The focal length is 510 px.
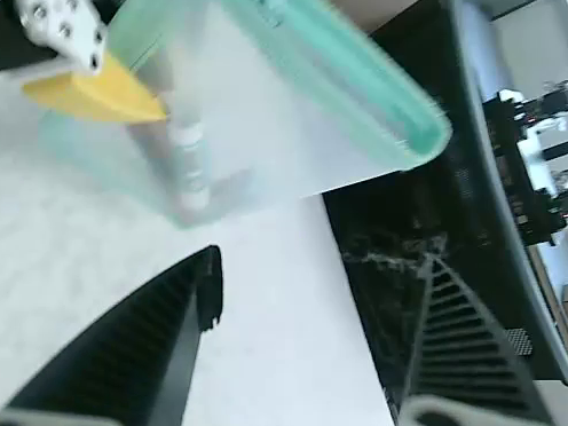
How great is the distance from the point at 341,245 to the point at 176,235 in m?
0.239

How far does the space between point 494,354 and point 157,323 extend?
0.065m

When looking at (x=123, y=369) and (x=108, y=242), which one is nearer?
(x=123, y=369)

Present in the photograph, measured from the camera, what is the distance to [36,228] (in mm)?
328

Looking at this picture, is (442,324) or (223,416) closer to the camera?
(442,324)

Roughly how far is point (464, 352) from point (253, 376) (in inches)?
13.73

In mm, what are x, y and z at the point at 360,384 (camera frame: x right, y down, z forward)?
(77, 173, 532)

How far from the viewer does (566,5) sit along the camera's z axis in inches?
68.67

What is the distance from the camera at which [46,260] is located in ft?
1.072

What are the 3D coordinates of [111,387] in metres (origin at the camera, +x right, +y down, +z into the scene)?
(-0.028, 0.028, 0.084)

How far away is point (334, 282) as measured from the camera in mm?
553

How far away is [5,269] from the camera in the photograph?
306 millimetres

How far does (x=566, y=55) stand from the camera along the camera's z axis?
1.779 m

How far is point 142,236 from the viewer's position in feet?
1.265

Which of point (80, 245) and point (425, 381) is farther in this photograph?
point (80, 245)

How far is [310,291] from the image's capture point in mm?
518
